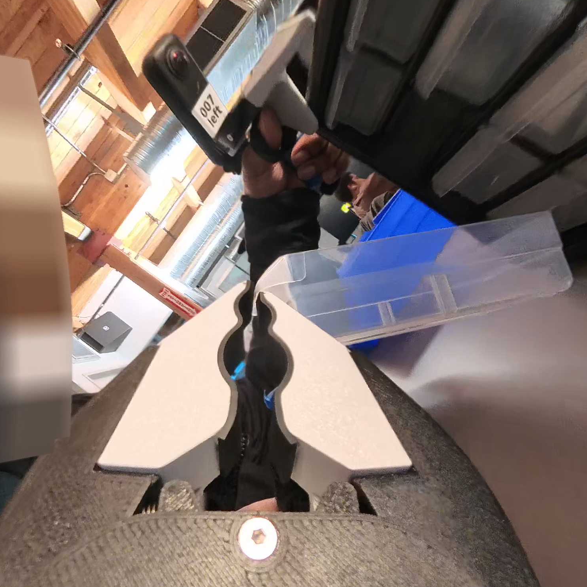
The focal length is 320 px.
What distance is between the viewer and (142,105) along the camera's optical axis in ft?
9.154

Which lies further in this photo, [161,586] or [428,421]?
[428,421]

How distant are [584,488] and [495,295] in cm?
8.4

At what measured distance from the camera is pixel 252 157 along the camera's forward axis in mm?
297

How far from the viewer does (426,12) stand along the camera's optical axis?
0.531ft

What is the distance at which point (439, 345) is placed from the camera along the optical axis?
1.031 feet

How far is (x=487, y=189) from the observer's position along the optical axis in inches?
9.46

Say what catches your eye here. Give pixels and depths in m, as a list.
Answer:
- drawer (414,293): 0.158 m

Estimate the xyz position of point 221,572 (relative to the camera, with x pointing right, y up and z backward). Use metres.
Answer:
(-0.011, -0.041, -0.043)

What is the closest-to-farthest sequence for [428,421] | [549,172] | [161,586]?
1. [161,586]
2. [428,421]
3. [549,172]

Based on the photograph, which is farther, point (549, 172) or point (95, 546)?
point (549, 172)

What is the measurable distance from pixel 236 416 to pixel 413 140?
0.228m

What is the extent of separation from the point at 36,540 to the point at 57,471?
12 mm

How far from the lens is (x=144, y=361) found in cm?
8.4

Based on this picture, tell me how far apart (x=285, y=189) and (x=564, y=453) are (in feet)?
0.948

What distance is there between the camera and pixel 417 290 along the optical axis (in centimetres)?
15.9

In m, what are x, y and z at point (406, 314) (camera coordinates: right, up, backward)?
(0.051, -0.011, -0.155)

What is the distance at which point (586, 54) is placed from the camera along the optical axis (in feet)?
0.489
